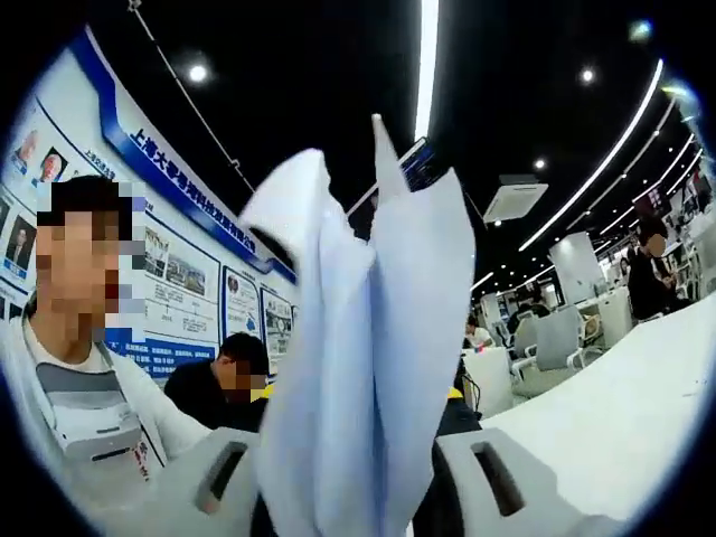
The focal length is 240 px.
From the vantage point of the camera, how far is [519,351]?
224.0cm

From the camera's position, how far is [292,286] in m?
3.891

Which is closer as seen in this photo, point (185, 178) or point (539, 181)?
point (185, 178)

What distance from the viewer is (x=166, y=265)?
1218mm

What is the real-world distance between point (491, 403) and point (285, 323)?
2.802 metres

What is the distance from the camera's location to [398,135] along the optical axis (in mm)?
2157

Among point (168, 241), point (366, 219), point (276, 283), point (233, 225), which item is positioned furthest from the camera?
point (276, 283)

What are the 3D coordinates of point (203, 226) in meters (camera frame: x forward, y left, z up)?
(1.722, 1.364, 0.397)

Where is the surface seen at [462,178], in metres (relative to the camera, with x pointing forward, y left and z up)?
(2.803, -1.417, 1.267)

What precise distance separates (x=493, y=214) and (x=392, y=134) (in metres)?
1.953

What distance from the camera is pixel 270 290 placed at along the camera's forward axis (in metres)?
2.974

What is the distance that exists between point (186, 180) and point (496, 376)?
10.144 ft

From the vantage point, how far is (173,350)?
1.112 meters

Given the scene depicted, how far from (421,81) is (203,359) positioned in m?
2.571

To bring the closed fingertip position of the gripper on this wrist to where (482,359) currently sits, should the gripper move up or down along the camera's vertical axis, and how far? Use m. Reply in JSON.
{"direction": "down", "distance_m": 0.684}

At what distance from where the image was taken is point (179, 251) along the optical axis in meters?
1.385

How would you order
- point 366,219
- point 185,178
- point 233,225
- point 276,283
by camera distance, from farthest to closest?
point 276,283
point 233,225
point 185,178
point 366,219

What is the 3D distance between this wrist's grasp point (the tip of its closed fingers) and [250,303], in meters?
2.540

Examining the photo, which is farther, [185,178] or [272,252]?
[272,252]

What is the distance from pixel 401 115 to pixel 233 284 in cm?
234.5

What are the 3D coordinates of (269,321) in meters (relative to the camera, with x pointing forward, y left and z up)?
(2.709, 1.096, -0.615)

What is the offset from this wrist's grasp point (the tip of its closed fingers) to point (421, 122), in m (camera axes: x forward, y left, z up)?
(1.478, -0.505, 1.281)

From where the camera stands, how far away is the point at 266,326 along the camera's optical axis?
2.617 m

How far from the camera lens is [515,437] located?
0.942ft

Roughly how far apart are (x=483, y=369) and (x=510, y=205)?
240.7cm

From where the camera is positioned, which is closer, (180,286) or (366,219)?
(366,219)

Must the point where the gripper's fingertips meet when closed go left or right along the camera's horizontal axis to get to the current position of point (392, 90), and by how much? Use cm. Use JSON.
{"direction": "right", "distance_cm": 29.1}
